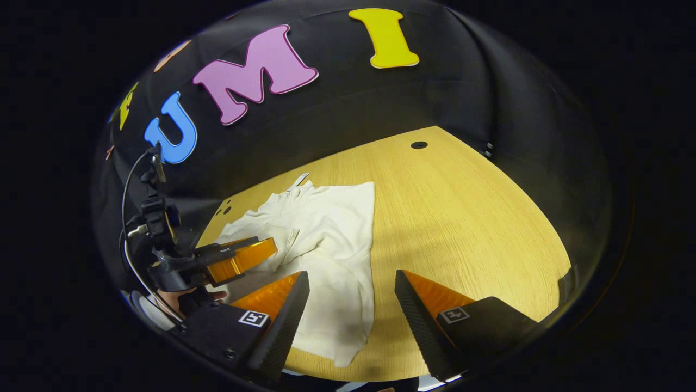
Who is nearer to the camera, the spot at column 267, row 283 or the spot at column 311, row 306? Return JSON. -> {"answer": "spot at column 311, row 306"}
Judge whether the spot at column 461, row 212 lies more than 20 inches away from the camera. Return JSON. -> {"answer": false}
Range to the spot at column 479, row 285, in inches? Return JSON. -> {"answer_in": 6.7}
